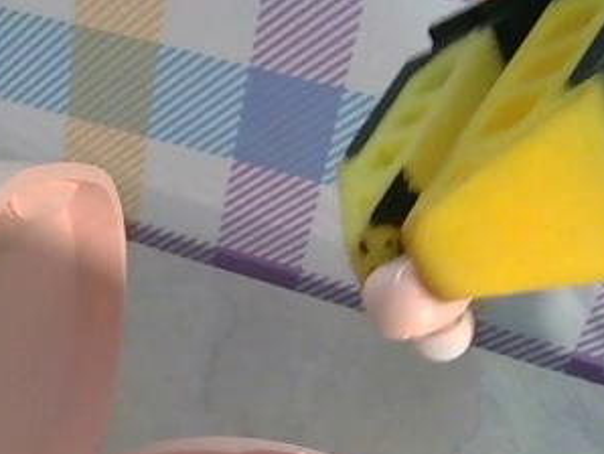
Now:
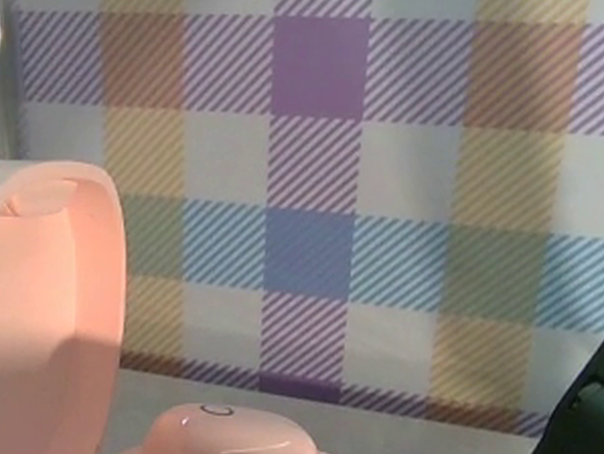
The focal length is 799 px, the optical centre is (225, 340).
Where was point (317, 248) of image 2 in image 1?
[297, 120]
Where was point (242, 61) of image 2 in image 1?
out of view
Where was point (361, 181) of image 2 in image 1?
[357, 51]
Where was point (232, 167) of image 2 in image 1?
[217, 14]
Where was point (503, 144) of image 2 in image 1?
hidden
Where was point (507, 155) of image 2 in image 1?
hidden
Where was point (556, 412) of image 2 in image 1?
moved
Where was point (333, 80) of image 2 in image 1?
out of view
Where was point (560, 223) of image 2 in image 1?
hidden
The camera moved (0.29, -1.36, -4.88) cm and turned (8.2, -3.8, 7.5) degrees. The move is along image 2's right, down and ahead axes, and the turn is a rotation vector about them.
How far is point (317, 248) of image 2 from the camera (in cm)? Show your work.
Match in image 1: (297, 120)
Lens distortion: small
Corrected for the turn = (297, 120) rotated by (-8.2, 3.8, -7.5) degrees = (326, 227)
Disparity in y = 227 - 248 = -21 px
Pixels from centre = 227 - 340 = -113 px
Depth = (focal length * move down - pixels from centre * move ahead) / disparity = (799 * (-1.36) - (-113) * (-4.88)) / (-21) = (-1086.64 - 551.44) / (-21) = -1638.08 / (-21) = 78.0 cm
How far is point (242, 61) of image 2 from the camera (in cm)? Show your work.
Match in image 1: out of view, so can't triangulate
Estimated depth ≈ 74.5 cm
